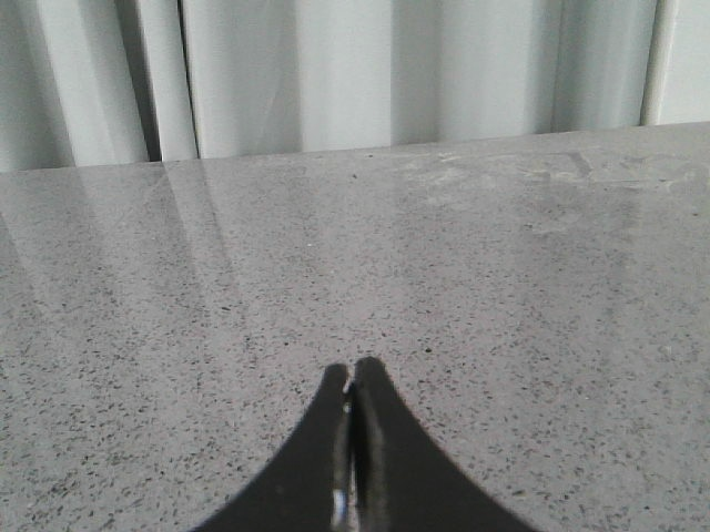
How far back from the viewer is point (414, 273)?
354 mm

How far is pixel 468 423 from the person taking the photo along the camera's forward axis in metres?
0.228

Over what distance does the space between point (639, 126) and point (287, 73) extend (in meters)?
0.415

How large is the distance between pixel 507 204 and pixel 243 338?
0.259 metres

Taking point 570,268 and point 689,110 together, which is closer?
point 570,268

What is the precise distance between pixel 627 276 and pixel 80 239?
402mm

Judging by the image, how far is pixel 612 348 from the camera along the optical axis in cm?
26.8

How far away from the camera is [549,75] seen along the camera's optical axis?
0.638 metres

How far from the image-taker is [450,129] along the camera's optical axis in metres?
0.660

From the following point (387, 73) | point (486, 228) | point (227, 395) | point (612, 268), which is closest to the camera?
point (227, 395)

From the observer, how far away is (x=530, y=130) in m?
0.657

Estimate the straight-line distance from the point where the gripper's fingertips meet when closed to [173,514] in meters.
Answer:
0.122

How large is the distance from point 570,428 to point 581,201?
0.270 m

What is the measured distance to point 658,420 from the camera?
223mm

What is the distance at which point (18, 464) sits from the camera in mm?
224

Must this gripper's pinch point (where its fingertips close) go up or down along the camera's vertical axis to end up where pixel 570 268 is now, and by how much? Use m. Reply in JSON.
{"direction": "up", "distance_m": 0.022}

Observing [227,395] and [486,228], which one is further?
[486,228]

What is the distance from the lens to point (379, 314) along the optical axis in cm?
31.0

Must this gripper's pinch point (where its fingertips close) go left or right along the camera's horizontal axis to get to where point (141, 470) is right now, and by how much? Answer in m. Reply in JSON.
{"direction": "left", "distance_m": 0.086}

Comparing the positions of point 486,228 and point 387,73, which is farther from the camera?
point 387,73

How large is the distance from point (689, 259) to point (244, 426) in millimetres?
287

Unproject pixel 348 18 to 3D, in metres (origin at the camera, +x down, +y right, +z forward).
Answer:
(-0.255, -0.003, 0.595)

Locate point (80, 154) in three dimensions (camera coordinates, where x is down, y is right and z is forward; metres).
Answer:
(-0.117, -0.322, 0.655)

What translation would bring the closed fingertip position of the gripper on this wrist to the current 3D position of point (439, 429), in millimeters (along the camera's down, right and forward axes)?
(41, 34, 110)

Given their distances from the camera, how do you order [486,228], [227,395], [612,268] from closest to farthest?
[227,395], [612,268], [486,228]

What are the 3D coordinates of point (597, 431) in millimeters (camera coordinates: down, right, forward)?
(71, 98, 220)

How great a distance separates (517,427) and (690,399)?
0.251 feet
